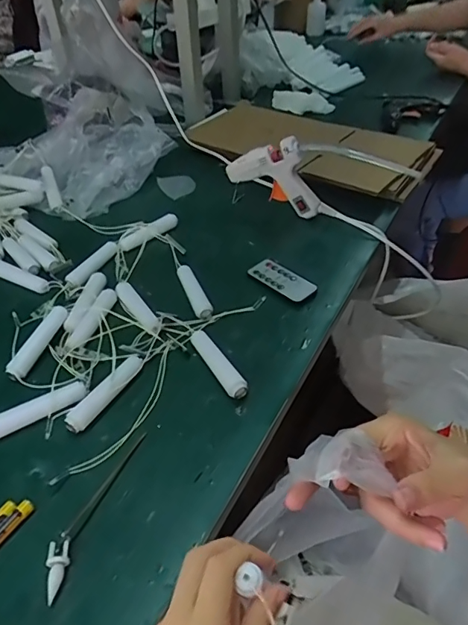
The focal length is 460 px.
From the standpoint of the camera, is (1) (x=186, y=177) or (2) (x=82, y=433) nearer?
(2) (x=82, y=433)

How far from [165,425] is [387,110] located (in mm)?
914

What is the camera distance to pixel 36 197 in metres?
0.718

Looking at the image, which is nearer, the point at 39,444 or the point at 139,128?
the point at 39,444

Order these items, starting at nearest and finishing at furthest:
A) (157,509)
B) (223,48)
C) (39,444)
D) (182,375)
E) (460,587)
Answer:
(157,509) < (39,444) < (182,375) < (460,587) < (223,48)

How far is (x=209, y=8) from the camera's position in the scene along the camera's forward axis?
1.054m

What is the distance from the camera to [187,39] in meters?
0.857

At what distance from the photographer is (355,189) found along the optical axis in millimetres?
688

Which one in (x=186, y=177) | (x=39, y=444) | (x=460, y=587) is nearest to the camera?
(x=39, y=444)

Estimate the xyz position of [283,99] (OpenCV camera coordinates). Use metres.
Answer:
(0.114, -0.490, 1.058)

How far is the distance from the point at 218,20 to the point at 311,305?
0.843 metres

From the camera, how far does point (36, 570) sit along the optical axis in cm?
32.4

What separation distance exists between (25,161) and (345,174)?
0.504 metres

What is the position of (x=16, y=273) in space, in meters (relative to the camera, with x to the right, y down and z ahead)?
(-0.276, -0.050, 0.583)

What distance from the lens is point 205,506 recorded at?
356mm

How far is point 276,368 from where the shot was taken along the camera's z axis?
0.457 m

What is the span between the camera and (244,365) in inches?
17.85

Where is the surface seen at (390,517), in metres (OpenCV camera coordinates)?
(0.096, 0.125, 0.282)

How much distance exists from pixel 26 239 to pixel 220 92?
0.699 metres

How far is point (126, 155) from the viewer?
753 millimetres

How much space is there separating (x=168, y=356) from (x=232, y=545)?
22.8 centimetres

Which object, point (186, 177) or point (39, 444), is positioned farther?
point (186, 177)

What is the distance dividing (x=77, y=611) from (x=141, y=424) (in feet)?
0.486
